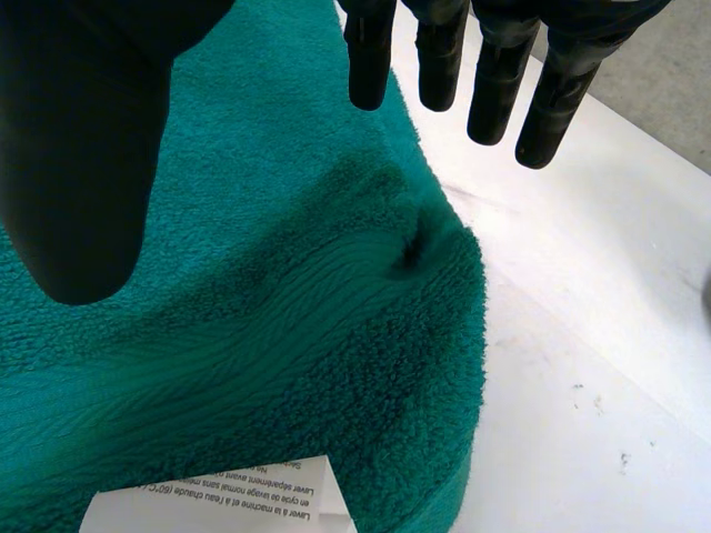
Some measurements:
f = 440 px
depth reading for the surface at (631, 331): 0.260 m
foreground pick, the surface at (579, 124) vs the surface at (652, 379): The surface at (652, 379)
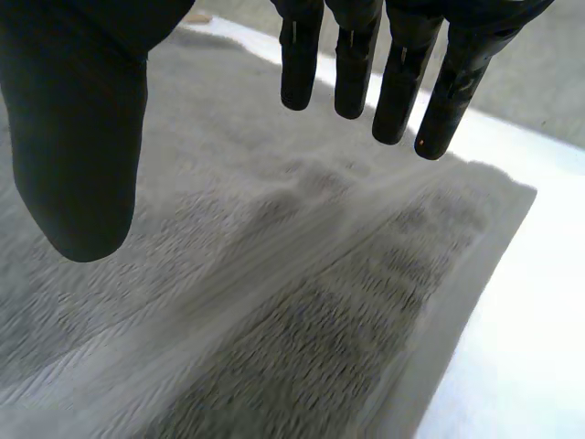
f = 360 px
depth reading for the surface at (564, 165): 0.453 m
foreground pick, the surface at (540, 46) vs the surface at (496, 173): The surface at (496, 173)
